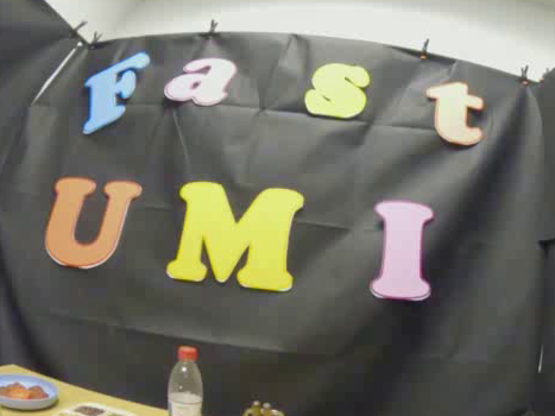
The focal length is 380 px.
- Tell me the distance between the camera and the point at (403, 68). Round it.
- approx. 122 cm
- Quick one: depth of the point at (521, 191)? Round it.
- approx. 98 cm
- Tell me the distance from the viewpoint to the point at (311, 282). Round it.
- approx. 101 cm
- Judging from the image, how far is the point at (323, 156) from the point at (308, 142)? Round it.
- approx. 7 cm
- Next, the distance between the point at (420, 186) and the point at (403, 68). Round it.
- approx. 52 cm
